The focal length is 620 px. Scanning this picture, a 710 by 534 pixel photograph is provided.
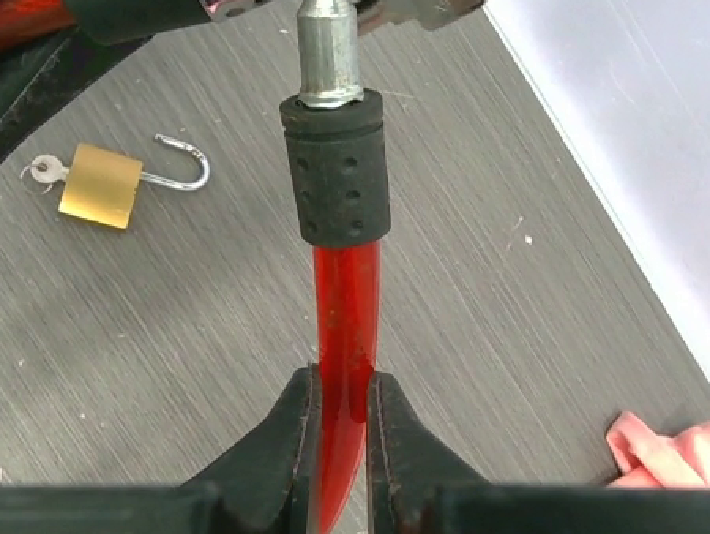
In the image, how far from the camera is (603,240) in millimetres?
575

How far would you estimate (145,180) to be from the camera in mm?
402

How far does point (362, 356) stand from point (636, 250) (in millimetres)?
533

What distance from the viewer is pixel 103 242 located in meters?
0.381

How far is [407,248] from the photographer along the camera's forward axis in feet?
1.569

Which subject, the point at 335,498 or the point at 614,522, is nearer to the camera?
the point at 614,522

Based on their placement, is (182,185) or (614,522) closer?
(614,522)

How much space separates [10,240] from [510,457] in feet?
1.216

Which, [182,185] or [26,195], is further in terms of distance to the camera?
[182,185]

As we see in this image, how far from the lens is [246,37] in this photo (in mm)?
472

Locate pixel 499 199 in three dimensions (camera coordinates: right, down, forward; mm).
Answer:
(123, -57, 534)

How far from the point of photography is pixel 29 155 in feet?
1.240

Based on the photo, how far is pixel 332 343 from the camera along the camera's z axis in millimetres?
130

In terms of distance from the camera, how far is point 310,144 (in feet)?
0.347

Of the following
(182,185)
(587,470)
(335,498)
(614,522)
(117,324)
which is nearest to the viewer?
(614,522)

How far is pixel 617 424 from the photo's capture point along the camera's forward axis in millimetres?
504

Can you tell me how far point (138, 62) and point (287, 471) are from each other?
406 mm

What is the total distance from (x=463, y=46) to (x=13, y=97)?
0.509 metres

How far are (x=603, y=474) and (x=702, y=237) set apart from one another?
236mm

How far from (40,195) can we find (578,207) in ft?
1.453

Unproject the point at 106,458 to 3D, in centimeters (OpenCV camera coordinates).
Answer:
(-14.2, 10.9, 34.5)

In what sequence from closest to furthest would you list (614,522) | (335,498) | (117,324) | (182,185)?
(614,522), (335,498), (117,324), (182,185)

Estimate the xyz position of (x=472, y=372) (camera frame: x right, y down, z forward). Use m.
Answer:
(0.090, 0.080, 0.470)
